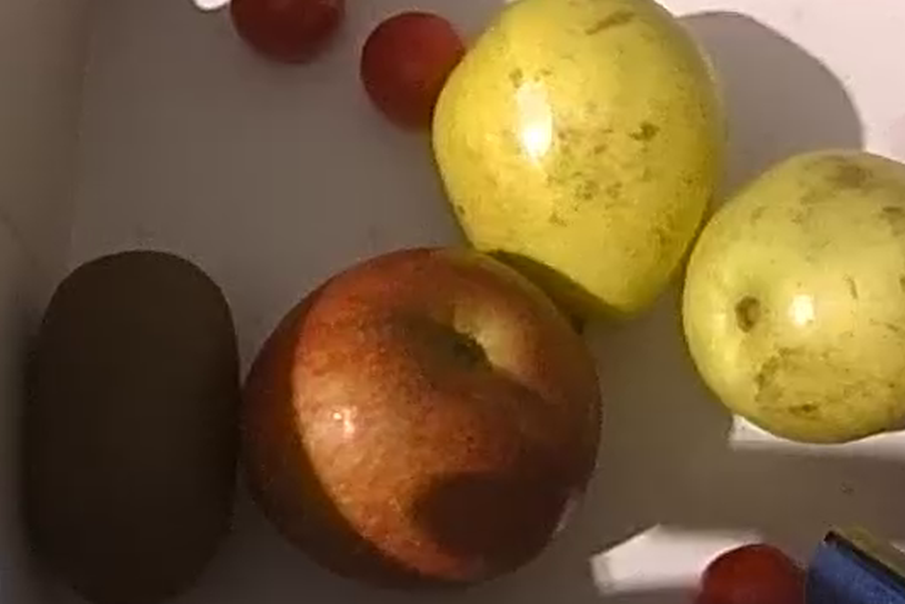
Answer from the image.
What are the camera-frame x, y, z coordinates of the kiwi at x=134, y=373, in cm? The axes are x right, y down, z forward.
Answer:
-4.7, 2.6, 23.0
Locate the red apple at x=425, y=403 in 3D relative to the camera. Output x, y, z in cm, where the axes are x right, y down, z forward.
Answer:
0.6, 2.9, 20.9
